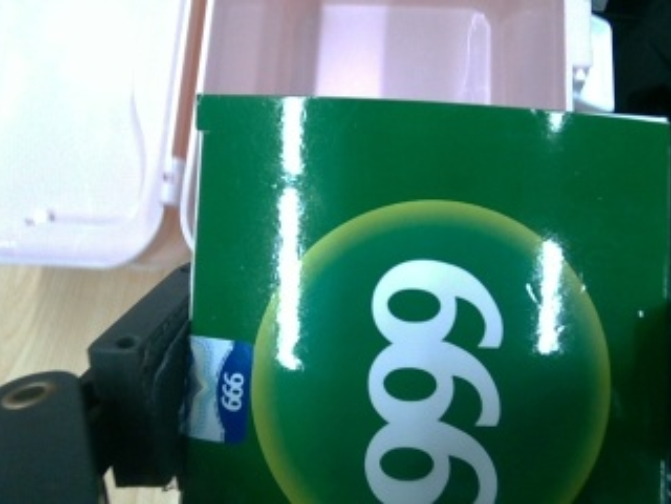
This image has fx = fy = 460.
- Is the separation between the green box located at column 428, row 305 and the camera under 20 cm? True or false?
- True.
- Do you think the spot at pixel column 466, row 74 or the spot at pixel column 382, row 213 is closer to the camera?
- The spot at pixel column 382, row 213.
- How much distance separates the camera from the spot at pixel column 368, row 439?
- About 7.2 cm.
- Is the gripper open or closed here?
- It looks at least partly open, not fully closed.
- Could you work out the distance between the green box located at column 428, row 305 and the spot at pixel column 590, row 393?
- About 2.9 cm.
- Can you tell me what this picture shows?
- A shiny green box with a row of three repeated white digits is beside a black gripper finger, in front of an open pale pink container on a wood-look surface.
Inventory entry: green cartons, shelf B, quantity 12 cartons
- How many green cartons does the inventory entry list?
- The entry lists 12 cartons.
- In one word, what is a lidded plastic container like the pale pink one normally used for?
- Storage
